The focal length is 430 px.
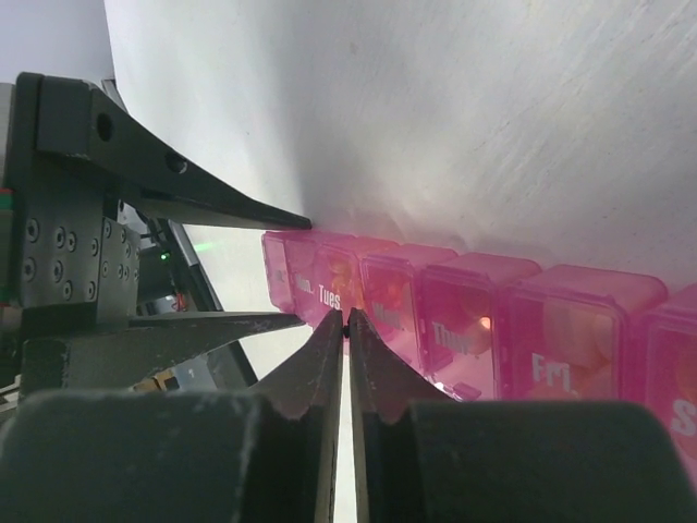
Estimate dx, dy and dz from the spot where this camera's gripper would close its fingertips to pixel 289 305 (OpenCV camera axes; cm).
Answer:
(-2.7, 0.1, 5.3)

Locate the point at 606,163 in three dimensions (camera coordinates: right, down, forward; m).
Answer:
(0.056, -0.023, 0.093)

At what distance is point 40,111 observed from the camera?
0.354ft

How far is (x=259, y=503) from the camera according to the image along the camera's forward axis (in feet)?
0.096

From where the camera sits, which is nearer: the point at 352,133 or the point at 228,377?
the point at 352,133

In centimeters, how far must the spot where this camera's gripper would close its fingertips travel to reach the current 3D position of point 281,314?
5.5

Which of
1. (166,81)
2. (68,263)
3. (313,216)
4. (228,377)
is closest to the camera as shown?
(68,263)

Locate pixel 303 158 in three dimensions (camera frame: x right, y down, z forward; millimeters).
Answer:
(-22, -51, 200)

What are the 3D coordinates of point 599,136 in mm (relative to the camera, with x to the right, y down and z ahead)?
(55, -29, 92)

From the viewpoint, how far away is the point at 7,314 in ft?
0.360

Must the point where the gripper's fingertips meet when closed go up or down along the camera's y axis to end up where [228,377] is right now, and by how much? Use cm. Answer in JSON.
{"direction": "down", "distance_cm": 10.0}

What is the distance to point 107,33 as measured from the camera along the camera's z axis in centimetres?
56.7

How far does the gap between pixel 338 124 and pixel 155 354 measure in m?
0.110

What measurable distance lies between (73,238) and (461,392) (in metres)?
0.125

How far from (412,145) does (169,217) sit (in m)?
0.106

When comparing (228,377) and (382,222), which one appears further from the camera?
(228,377)

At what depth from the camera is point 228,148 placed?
0.277 meters

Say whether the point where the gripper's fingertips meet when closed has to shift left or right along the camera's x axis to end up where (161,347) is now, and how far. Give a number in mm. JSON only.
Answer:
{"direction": "left", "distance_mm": 63}

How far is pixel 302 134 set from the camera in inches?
7.68

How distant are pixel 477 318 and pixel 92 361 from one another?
105 mm

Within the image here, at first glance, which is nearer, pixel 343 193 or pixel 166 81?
pixel 343 193

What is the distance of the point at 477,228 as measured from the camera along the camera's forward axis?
0.127 meters

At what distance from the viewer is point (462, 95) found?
0.118 metres

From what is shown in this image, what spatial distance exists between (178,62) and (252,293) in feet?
0.593

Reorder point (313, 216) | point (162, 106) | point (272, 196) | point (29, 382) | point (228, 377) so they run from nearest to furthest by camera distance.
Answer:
1. point (29, 382)
2. point (313, 216)
3. point (272, 196)
4. point (162, 106)
5. point (228, 377)

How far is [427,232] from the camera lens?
0.146 meters

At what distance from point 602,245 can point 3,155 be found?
150 mm
